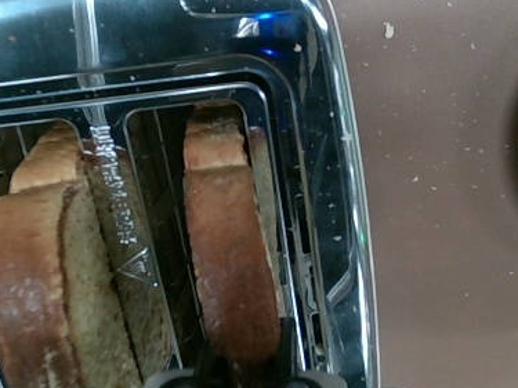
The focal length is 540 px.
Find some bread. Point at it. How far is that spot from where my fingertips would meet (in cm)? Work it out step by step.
Where the fingertips would meet: pixel (252, 347), depth ~ 16.4 cm
Bread: pixel (228, 243), depth ~ 13.3 cm
Forward = object depth - fingertip depth = 13.3 - 16.4 = -3.1 cm
Right of the fingertips ~ -0.4 cm
Down from the fingertips ~ -3.8 cm
Total distance = sqrt(forward**2 + right**2 + down**2) = sqrt((-3.1)**2 + (-0.4)**2 + (-3.8)**2) = 4.9 cm
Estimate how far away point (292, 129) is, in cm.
15.7
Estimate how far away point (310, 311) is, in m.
0.178
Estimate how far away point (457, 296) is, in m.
0.386
